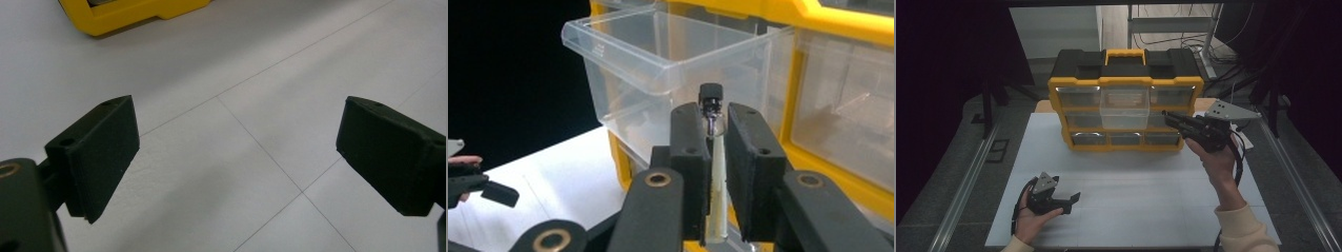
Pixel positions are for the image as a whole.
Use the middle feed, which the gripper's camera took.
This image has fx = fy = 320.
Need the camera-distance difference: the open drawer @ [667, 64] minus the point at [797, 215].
76 mm
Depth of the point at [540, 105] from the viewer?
1270 mm
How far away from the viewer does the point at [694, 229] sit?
81 mm
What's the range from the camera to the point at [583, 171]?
537 mm
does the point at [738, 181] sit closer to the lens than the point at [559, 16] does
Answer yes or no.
yes
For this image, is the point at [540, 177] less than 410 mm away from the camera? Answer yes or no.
no
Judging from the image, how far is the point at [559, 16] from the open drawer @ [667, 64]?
1164 mm
